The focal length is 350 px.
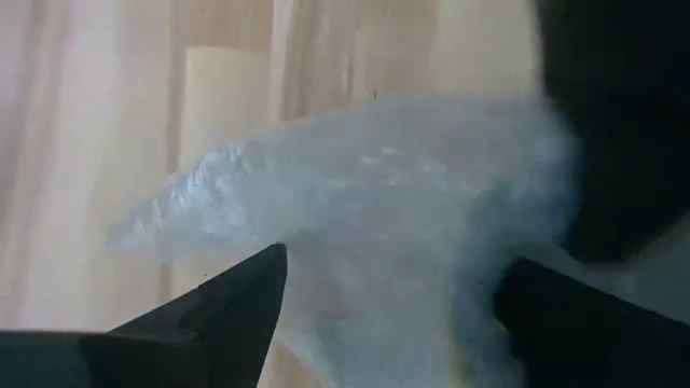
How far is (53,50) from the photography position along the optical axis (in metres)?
0.18

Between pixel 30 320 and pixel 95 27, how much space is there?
15.1cm

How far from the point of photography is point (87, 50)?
17.9 centimetres

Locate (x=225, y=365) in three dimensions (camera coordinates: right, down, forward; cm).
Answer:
(-2.3, 3.2, 6.5)

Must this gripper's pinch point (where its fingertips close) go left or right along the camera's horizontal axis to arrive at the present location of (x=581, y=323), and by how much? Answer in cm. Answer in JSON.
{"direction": "right", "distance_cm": 3.3}

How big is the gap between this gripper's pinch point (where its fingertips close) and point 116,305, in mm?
141

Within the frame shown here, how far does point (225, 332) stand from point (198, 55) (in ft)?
0.52

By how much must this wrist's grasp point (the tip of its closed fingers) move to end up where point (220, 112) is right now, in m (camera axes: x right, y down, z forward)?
(-0.074, -0.061, 0.068)

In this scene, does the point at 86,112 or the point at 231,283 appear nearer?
the point at 231,283

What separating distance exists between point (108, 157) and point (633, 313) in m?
0.21

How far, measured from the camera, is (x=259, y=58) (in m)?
0.18

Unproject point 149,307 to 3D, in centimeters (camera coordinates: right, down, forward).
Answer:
(-9.5, 5.5, 16.8)

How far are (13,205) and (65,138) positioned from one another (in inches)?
1.63

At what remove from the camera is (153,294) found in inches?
6.62

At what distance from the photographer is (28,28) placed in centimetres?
17.9

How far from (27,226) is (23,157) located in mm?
35

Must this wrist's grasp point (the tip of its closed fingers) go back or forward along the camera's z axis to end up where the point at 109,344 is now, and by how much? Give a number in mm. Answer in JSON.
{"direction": "back", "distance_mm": 72}

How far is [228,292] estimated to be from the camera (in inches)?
2.79

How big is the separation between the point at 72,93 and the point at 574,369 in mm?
232

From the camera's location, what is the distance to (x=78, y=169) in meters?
0.17

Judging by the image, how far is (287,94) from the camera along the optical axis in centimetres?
17.6

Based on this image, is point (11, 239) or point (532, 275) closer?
point (532, 275)

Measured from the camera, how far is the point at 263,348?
0.09m

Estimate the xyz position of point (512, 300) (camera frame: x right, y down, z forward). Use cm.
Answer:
(4.1, 2.6, 8.5)

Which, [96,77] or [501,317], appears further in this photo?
[96,77]
